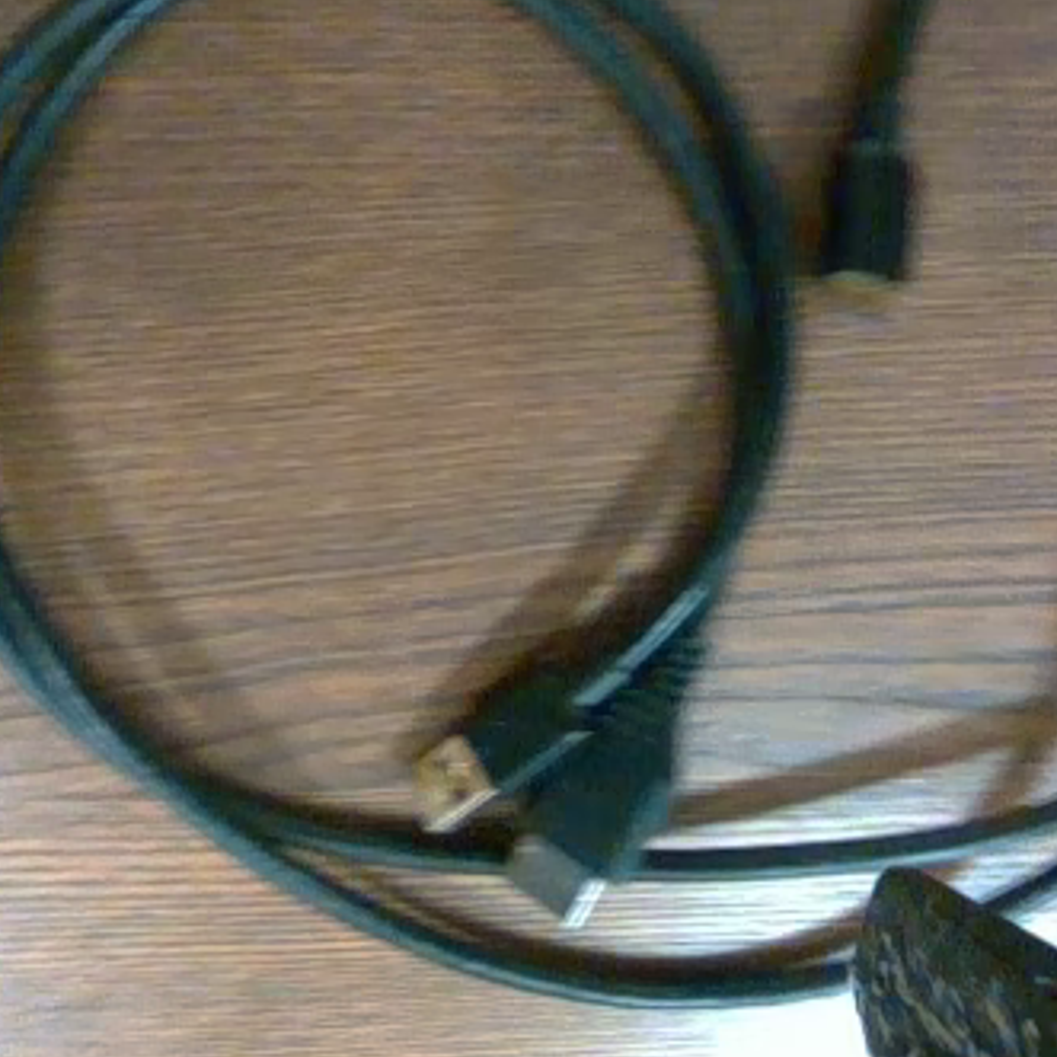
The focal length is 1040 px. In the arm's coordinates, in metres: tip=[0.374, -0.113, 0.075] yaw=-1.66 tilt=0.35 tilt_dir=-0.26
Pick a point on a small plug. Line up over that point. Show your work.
Small plug: pixel (522, 729)
Where the gripper would land: (380, 692)
Gap right in the image ≈ 0.022 m
Gap up in the image ≈ -0.004 m
Image right, in the arm's axes = (cos(yaw), sin(yaw)) = (cos(-1.66), sin(-1.66)) = (-0.089, -0.996)
Image up, in the arm's axes = (-sin(yaw), cos(yaw)) = (0.996, -0.089)
Move = gap right × image right + gap up × image up = 0.022 × (-0.089, -0.996) + (-0.004) × (0.996, -0.089) = (-0.006, -0.022) m
Goal = tip + move = (0.374, -0.113) + (-0.006, -0.022) = (0.368, -0.135) m
Distance to move = √((-0.006)² + (-0.022)²) = 0.023 m
Lined up to begin with (within 0.02 m)? 0.023 ≥ 0.02, so no
